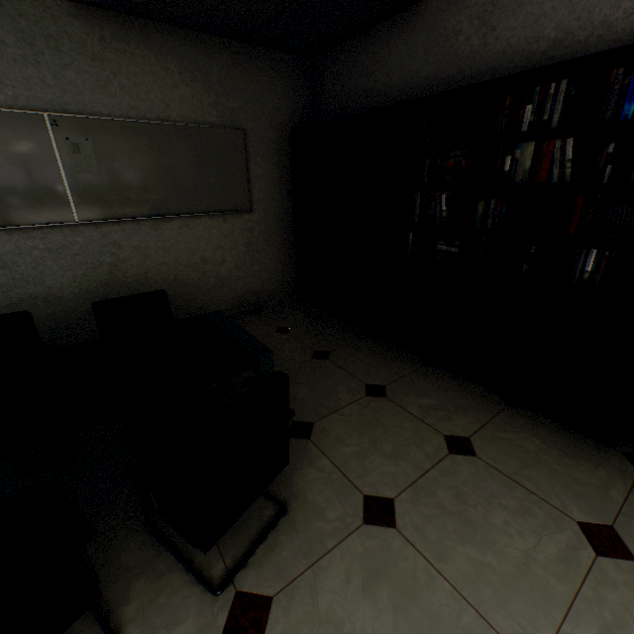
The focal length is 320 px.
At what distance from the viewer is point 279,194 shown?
4.18 m

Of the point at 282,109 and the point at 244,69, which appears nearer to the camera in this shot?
the point at 244,69

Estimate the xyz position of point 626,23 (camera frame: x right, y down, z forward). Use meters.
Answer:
(1.77, -1.68, 1.82)

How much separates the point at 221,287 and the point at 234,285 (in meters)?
0.17

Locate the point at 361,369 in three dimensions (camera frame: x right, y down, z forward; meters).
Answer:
(0.41, 0.49, 2.93)

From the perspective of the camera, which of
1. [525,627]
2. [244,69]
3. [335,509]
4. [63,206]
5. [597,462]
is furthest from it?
[244,69]

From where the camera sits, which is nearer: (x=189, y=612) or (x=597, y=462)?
(x=189, y=612)

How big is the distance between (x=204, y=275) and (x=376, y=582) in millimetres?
3454

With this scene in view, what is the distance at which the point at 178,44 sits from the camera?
3082mm

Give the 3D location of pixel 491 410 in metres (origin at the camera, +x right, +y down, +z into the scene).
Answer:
(1.31, 0.70, 2.38)

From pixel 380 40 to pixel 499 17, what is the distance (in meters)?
1.19

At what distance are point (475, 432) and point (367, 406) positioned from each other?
0.76 m

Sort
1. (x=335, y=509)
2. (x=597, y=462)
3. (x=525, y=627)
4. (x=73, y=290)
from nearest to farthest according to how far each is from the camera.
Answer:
(x=525, y=627), (x=335, y=509), (x=597, y=462), (x=73, y=290)

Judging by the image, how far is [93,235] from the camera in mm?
3143

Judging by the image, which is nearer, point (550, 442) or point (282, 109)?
point (550, 442)

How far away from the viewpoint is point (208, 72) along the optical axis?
330 cm

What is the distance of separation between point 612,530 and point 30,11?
5134 millimetres

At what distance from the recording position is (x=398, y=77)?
9.95 feet

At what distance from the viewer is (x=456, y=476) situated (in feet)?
6.09

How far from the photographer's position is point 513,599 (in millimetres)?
1309

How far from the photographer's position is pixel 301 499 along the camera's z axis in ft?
5.71

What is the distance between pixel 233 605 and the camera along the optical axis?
1.31m

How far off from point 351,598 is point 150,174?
12.3 ft
